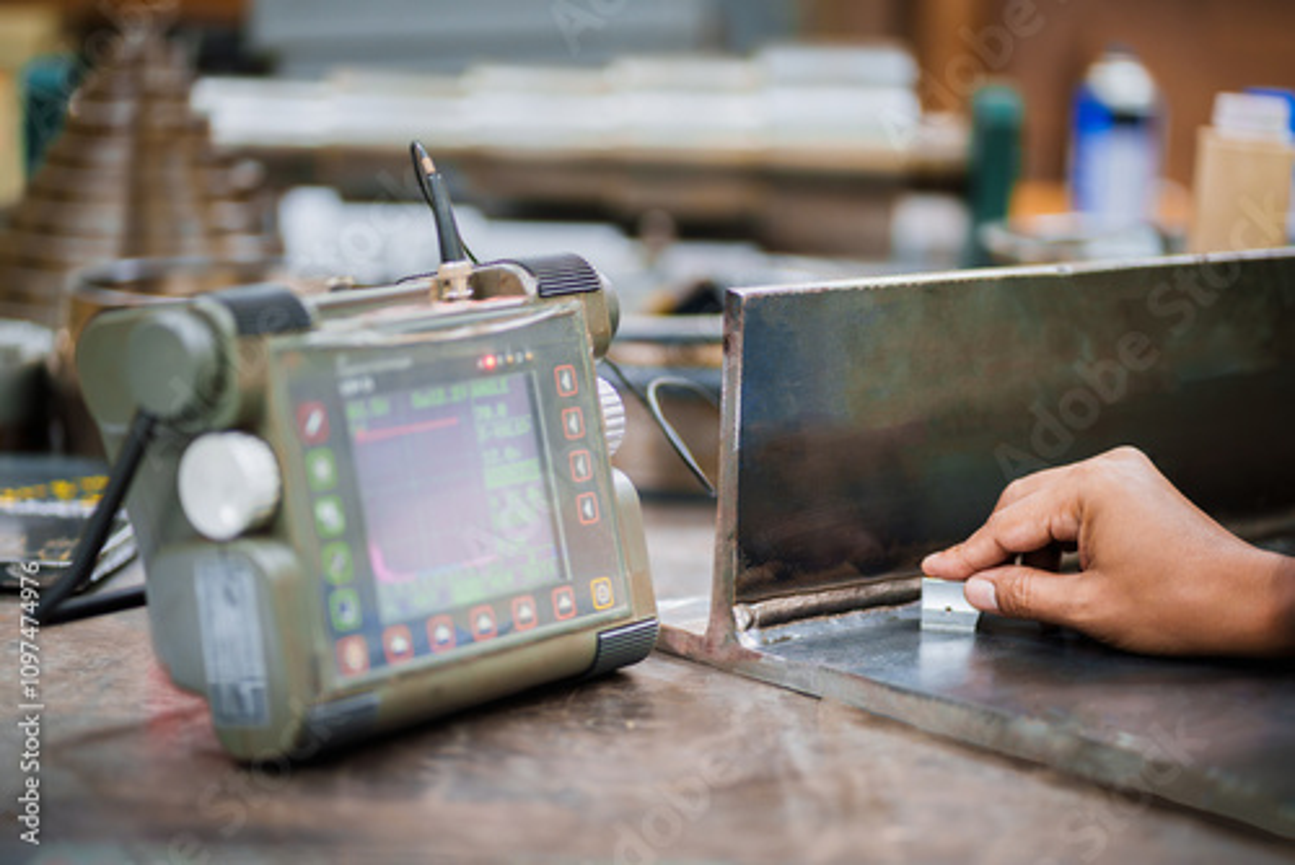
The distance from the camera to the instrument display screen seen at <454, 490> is 1121 millimetres.
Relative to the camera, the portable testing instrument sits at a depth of 1091 millimetres.
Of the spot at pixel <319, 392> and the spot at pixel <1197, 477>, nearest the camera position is the spot at pixel <319, 392>.
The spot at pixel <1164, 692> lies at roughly 1180 millimetres from the camera.
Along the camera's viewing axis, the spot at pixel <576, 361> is 1174 millimetres out.
